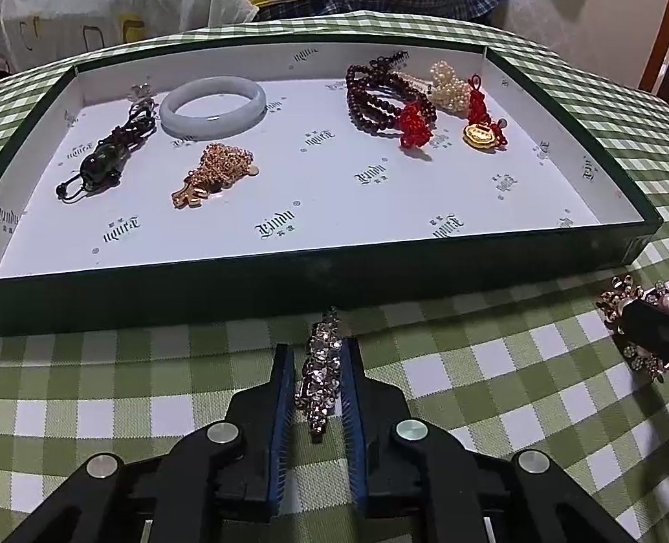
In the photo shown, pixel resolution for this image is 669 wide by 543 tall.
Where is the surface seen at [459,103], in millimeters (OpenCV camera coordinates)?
(86, -114, 245)

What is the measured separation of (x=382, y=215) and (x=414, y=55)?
6.80 inches

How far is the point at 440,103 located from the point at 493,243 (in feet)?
0.535

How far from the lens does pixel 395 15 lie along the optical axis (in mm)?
466

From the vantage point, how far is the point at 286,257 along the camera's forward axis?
0.377 feet

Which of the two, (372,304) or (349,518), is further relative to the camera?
(372,304)

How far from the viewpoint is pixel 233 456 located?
0.072 m

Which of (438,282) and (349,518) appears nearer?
(349,518)

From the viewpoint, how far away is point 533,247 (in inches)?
5.36

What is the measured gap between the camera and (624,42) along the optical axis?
3.636ft

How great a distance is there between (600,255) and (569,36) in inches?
67.08

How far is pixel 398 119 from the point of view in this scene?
20.8 cm

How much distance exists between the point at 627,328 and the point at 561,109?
0.496 feet

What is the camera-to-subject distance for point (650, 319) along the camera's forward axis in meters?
0.122

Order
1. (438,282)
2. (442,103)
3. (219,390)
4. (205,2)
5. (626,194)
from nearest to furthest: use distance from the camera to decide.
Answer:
(219,390) < (438,282) < (626,194) < (442,103) < (205,2)

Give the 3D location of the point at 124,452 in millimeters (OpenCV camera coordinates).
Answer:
(-67, 59, 105)

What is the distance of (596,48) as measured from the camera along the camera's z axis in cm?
120.2

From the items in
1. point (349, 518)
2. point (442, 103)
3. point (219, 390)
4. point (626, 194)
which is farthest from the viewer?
point (442, 103)

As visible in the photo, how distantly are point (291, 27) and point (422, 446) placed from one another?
1.546 feet

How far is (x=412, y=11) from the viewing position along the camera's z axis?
32.59 inches

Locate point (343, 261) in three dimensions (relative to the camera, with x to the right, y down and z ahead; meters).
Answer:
(0.003, -0.003, 0.121)

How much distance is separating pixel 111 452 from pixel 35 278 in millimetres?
61

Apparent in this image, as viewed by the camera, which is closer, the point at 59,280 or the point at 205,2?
the point at 59,280
